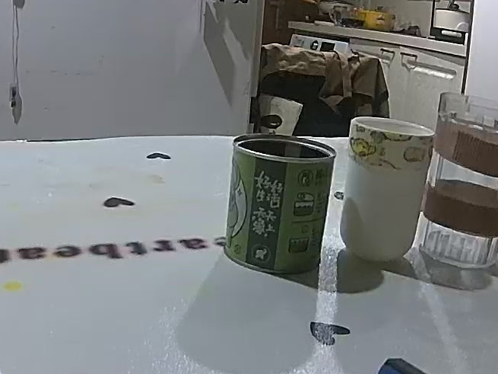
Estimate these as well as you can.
To push the white cup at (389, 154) off the farther of the photo's left and right edges, which side of it do I poke, right or left?
Right.
Rotating the image by a half turn, which half holds the white cup, right or left?
Left.
